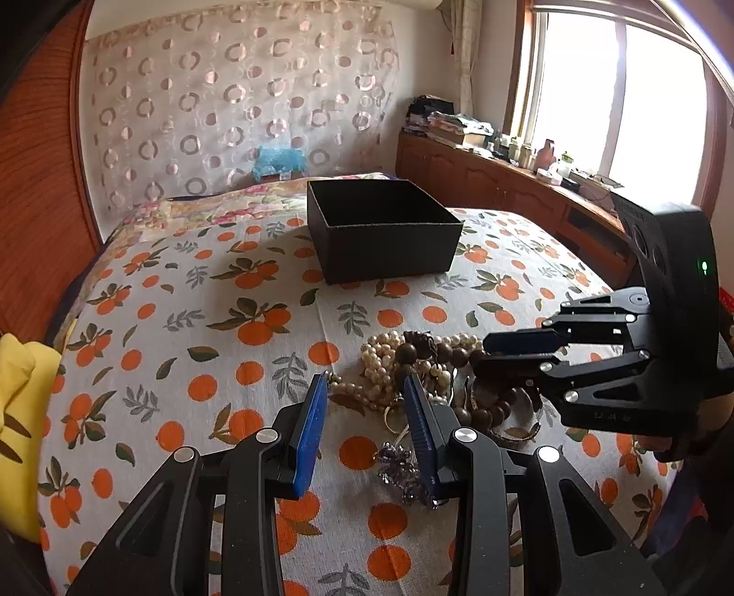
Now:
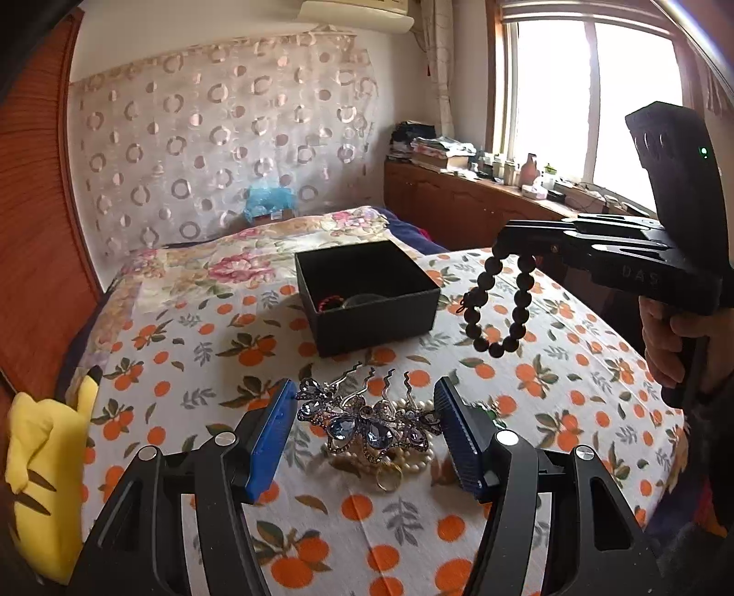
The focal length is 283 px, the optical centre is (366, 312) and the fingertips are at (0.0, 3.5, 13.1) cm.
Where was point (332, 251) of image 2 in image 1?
[347, 182]
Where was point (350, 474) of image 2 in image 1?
[353, 411]
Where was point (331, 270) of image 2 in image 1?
[345, 200]
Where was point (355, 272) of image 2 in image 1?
[369, 207]
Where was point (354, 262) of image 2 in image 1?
[370, 196]
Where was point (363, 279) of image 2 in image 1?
[378, 213]
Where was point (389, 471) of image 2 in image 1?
[399, 410]
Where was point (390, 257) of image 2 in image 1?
[407, 195]
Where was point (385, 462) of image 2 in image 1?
[396, 399]
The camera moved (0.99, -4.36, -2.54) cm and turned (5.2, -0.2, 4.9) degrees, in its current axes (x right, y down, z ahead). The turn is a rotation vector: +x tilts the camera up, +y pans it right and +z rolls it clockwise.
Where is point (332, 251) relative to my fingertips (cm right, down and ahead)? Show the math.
In image 1: (347, 182)
Lens distortion: too large to triangulate
Depth ≈ 34.3 cm
Right of the camera = (x − centre x) × depth ÷ focal length = (332 − 366) × 34.3 ÷ 283 = -4.1 cm
Down from the camera = (y − centre y) × depth ÷ focal length = (251 − 312) × 34.3 ÷ 283 = -7.4 cm
From the fingertips = (right, down, depth) − fingertips = (-4.1, -7.4, 34.3) − (0.0, 3.5, 13.1) = (-4.1, -10.9, 21.2) cm
Between the fingers? no
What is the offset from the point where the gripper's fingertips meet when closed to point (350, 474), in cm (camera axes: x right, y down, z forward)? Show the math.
In image 1: (353, 411)
Lens distortion: too large to triangulate
Depth ≈ 18.1 cm
Right of the camera ≈ -1.1 cm
Down from the camera ≈ 11.8 cm
From the fingertips = (right, down, depth) − fingertips = (-1.1, 11.8, 18.1) − (0.0, 3.5, 13.1) = (-1.1, 8.3, 5.0) cm
Between the fingers? no
